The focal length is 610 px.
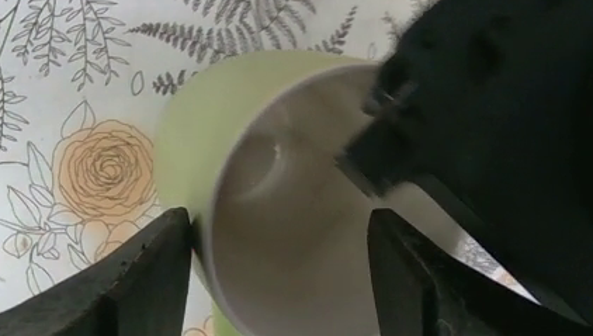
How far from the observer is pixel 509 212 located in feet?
0.29

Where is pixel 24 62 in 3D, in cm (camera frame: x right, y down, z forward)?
(-9.7, -3.8, 21.3)

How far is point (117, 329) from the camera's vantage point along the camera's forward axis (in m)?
0.09

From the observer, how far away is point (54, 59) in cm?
21.8

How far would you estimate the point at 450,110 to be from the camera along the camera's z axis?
0.09 m

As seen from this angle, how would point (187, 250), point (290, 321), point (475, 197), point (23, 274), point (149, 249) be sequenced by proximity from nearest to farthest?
point (475, 197), point (149, 249), point (187, 250), point (290, 321), point (23, 274)

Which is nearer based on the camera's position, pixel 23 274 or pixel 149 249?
pixel 149 249

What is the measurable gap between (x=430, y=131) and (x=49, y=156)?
0.561 ft

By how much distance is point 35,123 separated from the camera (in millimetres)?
217

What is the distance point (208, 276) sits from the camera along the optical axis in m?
0.14

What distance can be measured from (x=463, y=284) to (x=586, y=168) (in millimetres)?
25

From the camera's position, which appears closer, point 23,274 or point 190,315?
point 23,274

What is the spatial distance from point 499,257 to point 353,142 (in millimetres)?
28

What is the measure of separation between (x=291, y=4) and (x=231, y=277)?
0.14 meters

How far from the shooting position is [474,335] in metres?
0.07

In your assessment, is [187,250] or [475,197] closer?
[475,197]

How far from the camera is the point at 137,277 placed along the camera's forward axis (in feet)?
0.32

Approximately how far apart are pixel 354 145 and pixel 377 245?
0.170 feet

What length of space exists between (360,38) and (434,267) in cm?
19.1

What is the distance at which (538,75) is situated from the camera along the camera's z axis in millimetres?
91

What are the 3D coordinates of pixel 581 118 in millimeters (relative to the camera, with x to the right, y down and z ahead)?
(40, -7, 87)

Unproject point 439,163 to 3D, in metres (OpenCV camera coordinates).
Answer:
(0.021, -0.001, 0.089)

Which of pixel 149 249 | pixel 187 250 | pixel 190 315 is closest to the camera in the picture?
pixel 149 249
